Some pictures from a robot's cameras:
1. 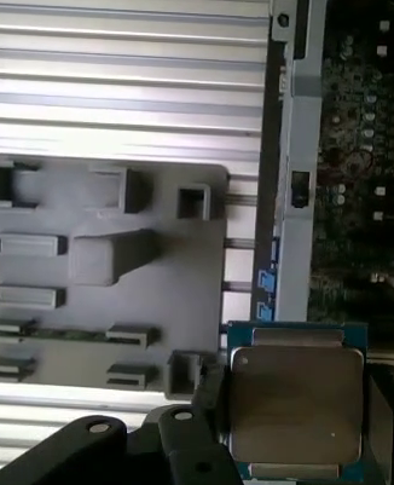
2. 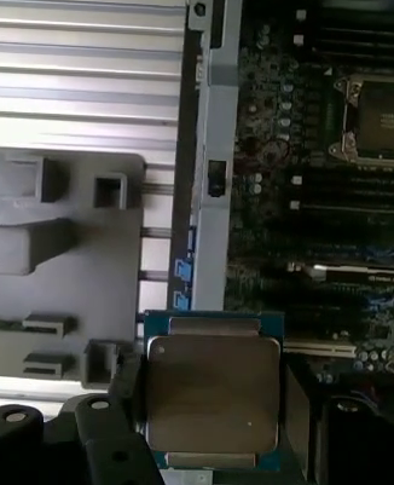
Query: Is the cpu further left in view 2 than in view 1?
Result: yes
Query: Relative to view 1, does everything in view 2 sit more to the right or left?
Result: left
